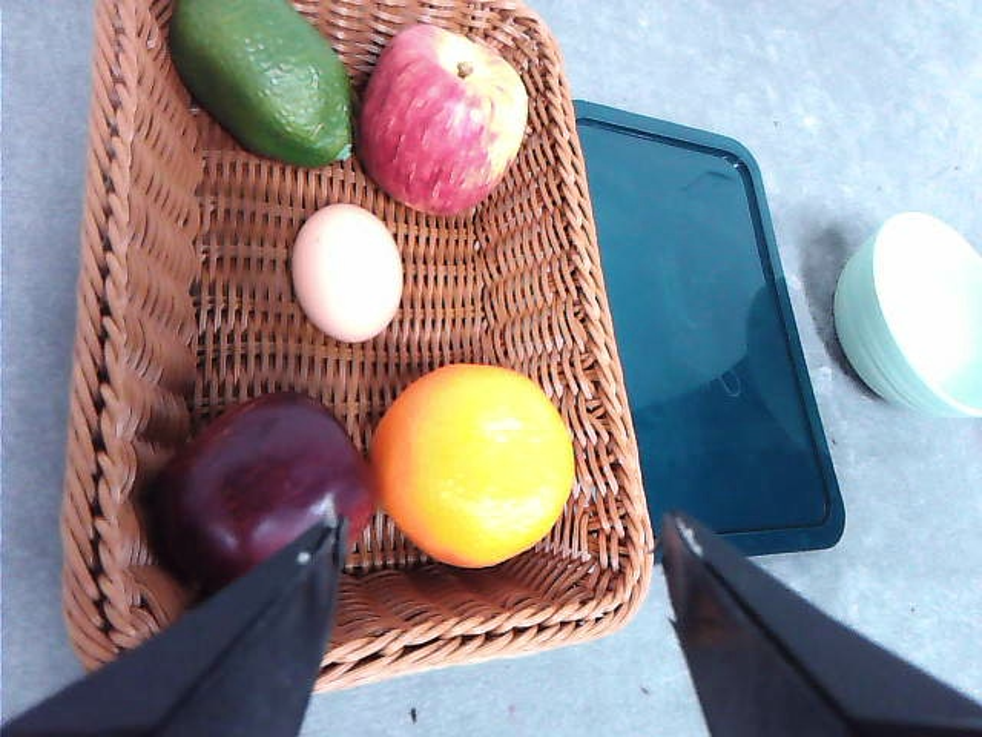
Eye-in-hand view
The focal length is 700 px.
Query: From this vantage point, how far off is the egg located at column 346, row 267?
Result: 0.27 m
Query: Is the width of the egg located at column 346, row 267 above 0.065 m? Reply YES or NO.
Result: NO
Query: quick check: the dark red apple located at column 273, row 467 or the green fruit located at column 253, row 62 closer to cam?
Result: The dark red apple
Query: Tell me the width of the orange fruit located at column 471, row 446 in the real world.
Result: 0.07 m
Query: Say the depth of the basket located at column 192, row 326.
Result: 0.27 m
